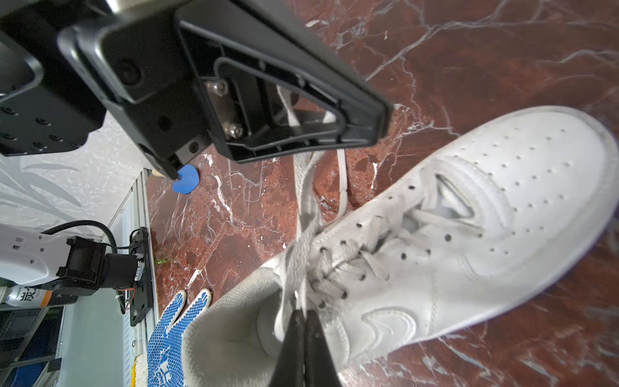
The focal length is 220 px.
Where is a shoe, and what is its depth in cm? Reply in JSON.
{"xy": [497, 213], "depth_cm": 11.6}
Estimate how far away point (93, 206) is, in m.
0.664
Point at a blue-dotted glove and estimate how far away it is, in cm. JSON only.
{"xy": [166, 337], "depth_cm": 35.5}
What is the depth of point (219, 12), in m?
0.078
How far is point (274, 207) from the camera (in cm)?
30.0
